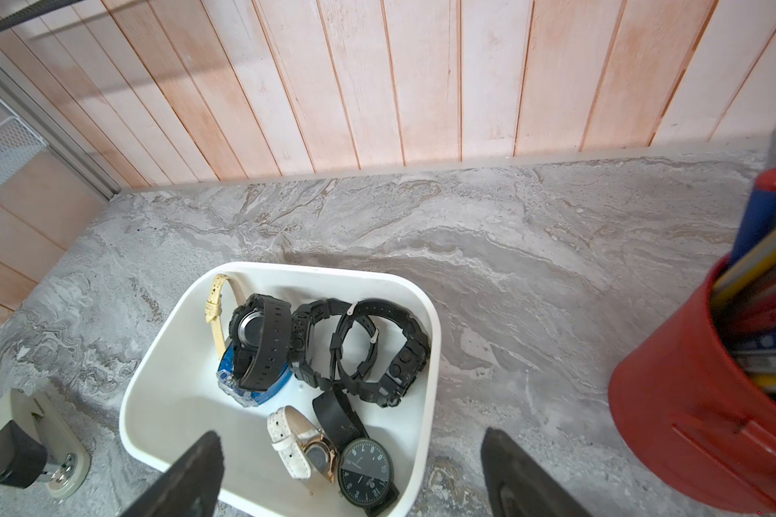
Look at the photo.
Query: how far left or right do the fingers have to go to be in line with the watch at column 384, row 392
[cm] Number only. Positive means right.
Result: 1.9
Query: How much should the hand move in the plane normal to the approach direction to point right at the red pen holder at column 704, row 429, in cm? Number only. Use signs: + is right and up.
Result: (15.9, -3.5)
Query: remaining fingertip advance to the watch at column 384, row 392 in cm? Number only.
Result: 9.8
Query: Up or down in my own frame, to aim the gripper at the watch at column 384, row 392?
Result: down
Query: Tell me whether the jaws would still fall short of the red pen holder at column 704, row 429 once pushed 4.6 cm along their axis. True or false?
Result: false
